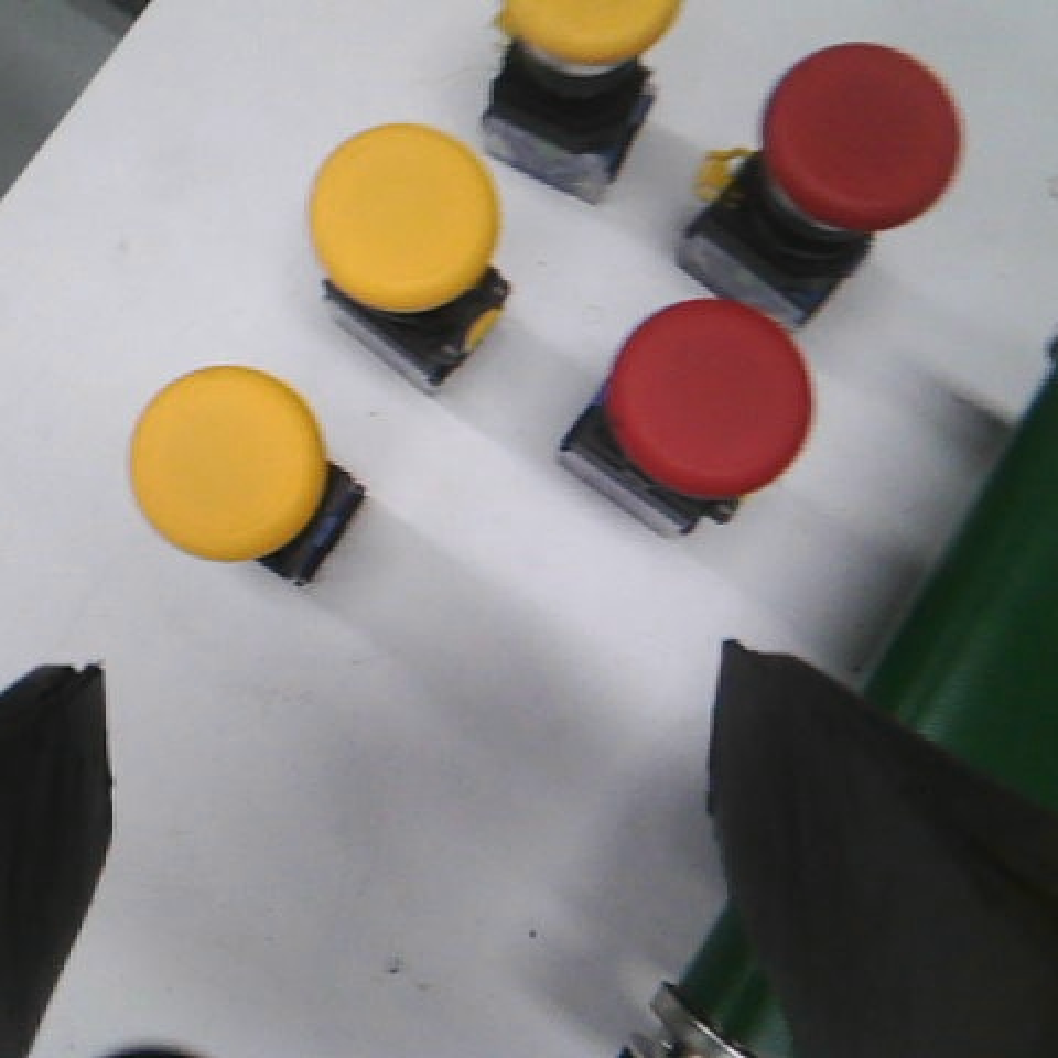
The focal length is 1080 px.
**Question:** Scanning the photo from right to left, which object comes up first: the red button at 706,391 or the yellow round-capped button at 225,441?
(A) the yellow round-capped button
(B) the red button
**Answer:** B

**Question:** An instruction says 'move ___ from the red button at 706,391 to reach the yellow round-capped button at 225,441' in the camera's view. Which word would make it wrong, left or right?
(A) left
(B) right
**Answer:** B

